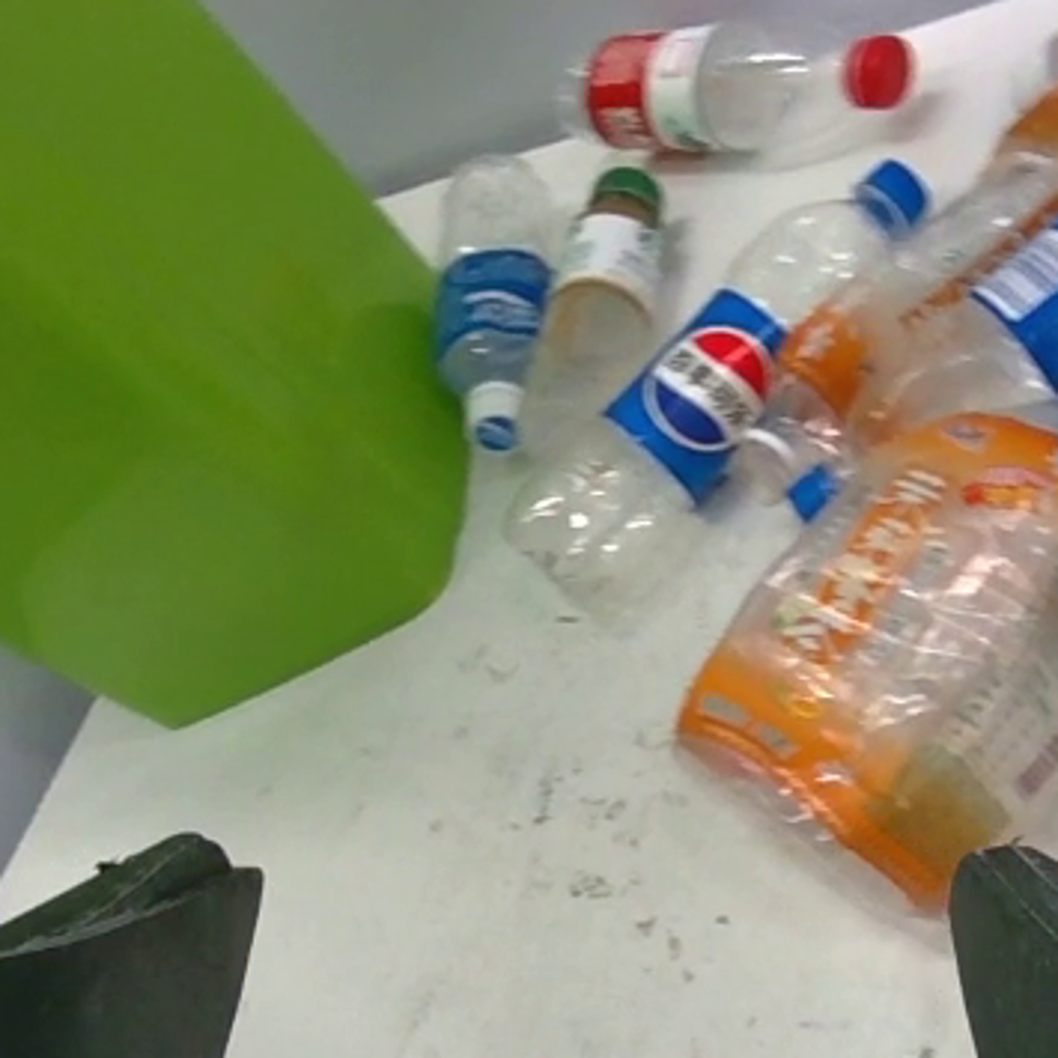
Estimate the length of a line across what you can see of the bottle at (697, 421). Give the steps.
Real size: about 23.1 cm
Edges: (548, 574), (925, 191)
Apparent size = sqrt((925 - 548)^2 + (574 - 191)^2) = 537 px
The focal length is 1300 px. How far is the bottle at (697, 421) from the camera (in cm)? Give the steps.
Depth = focal length * real size / apparent size = 1300 * 23.1 / 537 = 55.9 cm
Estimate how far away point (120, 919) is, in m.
0.11
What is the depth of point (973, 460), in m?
0.40
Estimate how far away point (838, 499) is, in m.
0.43
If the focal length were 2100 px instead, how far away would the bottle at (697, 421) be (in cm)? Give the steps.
Depth = focal length * real size / apparent size = 2100 * 23.1 / 537 = 90.3 cm
